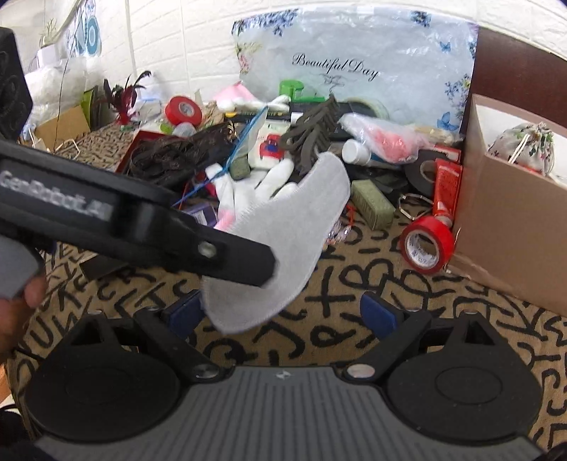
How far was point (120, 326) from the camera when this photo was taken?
74 millimetres

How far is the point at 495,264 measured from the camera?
0.558 ft

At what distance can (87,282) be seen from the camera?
8.23 inches

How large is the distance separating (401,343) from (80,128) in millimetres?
1308

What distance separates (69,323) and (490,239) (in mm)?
368

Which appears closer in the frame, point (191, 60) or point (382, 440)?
point (382, 440)

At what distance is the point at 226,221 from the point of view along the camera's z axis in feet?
0.82

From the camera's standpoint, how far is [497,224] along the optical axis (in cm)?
15.2

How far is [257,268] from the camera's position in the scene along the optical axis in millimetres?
101

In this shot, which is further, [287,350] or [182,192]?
[182,192]

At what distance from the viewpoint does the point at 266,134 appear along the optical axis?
1.043ft

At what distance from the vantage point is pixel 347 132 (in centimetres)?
29.9

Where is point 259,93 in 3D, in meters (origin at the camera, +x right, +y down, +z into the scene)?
(-0.059, -0.311, 0.527)

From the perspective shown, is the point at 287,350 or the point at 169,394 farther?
the point at 287,350

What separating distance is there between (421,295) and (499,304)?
0.264 ft

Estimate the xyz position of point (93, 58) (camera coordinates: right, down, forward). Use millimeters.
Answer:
(-956, -871, 825)

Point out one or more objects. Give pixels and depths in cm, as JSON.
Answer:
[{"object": "letter-patterned table cover", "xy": [354, 290], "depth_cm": 19.9}]

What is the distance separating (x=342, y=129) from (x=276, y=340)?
25.7 cm
